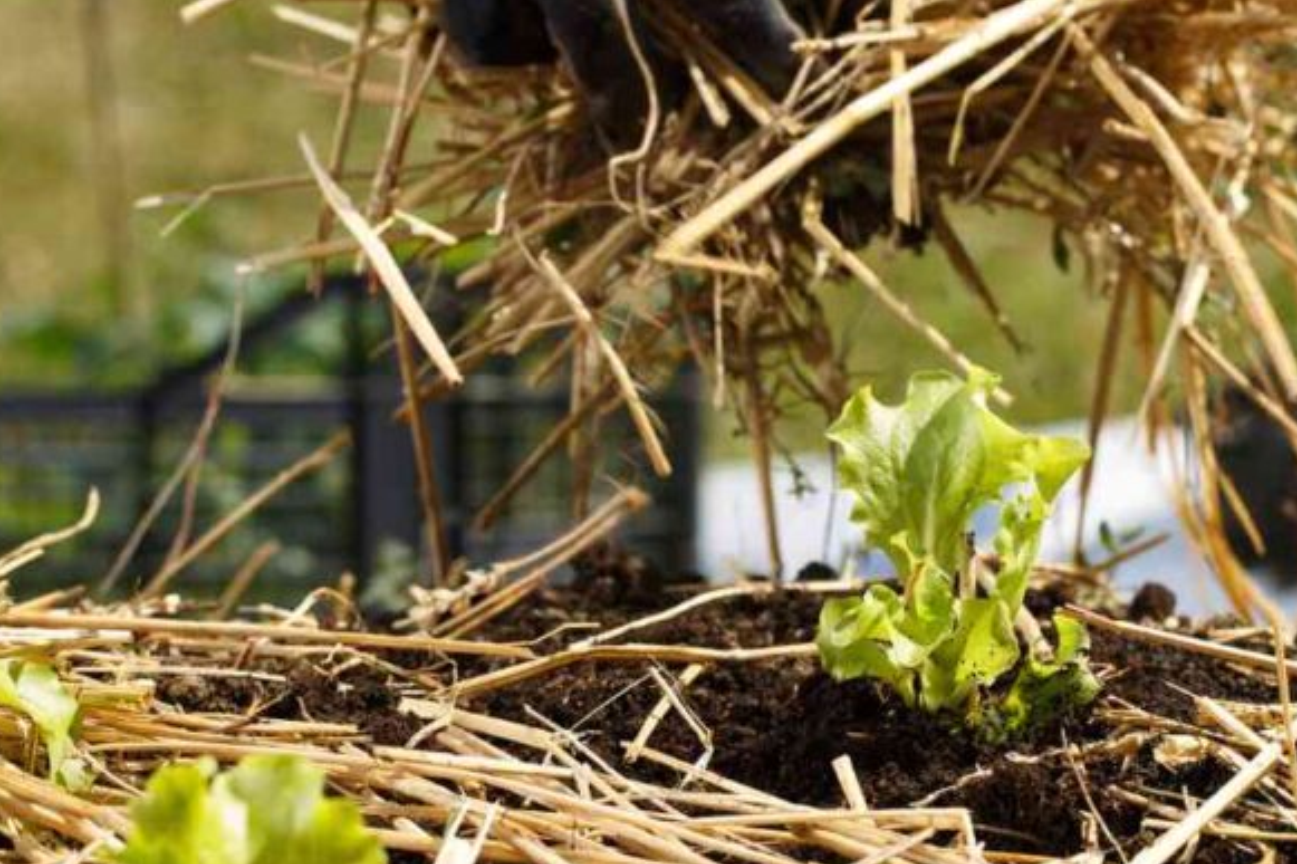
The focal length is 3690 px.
The maximum extent of the green lettuce leaf at pixel column 934, row 554 is roughly 0.10 metres.
Depth comparison of the black plastic crate at pixel column 255, row 438 and the green lettuce leaf at pixel column 934, row 554: the farther is the black plastic crate.
